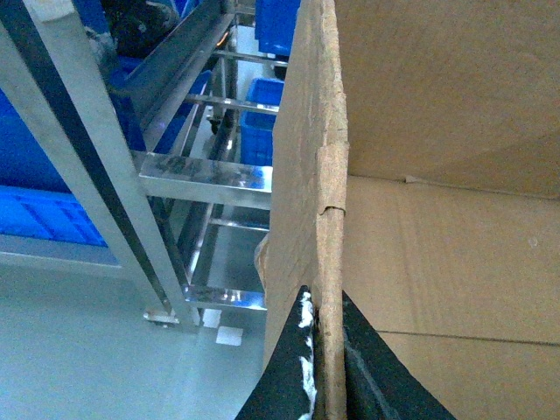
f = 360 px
I want to know how far the point at (506, 252) is from the point at (117, 181). In m, please. Leave out the unit. 0.411
How much farther away does the point at (117, 181) sit than the point at (338, 240)? In m, please. Leave out the unit. 0.324
Tell me the distance from the viewpoint to the point at (506, 252). In m, please. Leave out the unit. 0.324
For the log: distance between the point at (338, 240) and the point at (410, 109)? In m, please. Leave out the unit. 0.210
Is the point at (324, 44) more than 0.2 m from where the picture was taken? (yes/no) No.
Give me the depth of the point at (410, 109). In m, please. Leave out the unit. 0.261
